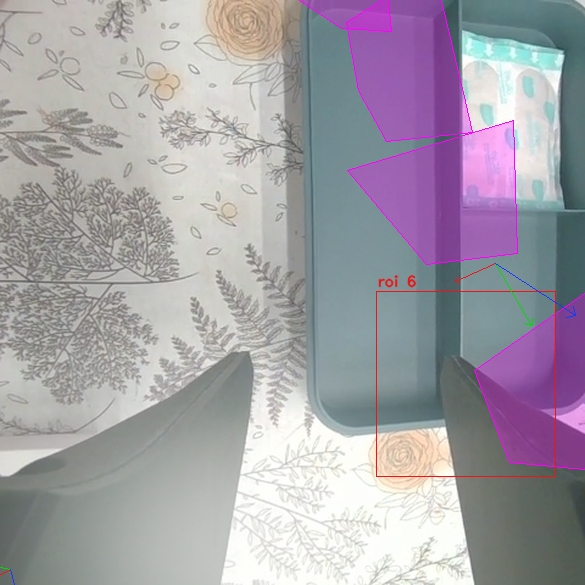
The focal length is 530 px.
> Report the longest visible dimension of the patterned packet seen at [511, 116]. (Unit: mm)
92
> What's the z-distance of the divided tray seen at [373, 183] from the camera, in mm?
273
